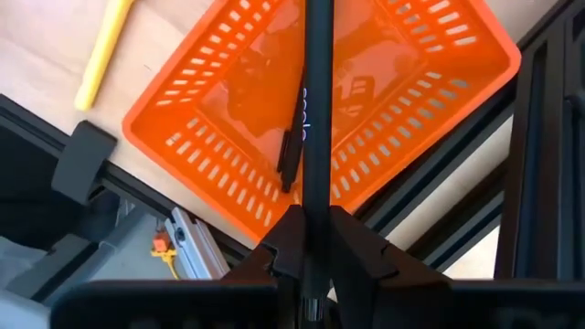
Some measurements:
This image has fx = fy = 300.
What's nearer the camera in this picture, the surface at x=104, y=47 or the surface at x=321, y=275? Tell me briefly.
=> the surface at x=321, y=275
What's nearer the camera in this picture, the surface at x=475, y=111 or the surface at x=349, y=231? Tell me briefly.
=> the surface at x=349, y=231
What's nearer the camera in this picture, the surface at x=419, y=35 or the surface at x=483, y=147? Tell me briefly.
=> the surface at x=419, y=35
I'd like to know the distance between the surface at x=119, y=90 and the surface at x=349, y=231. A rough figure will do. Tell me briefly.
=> Approximately 17 centimetres.
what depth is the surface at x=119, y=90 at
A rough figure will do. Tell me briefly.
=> Approximately 18 centimetres.
